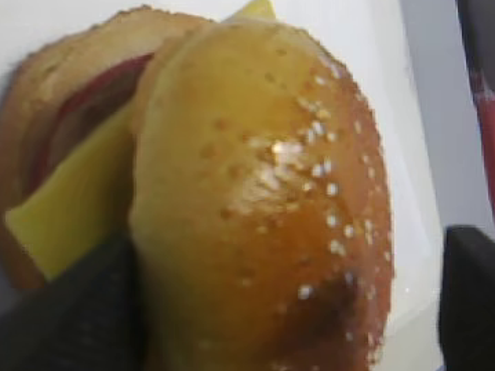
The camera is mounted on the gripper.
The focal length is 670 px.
in-plane offset from the gripper's centerline to the brown bun near column 261, row 211 (m): left: 0.006; up: 0.020
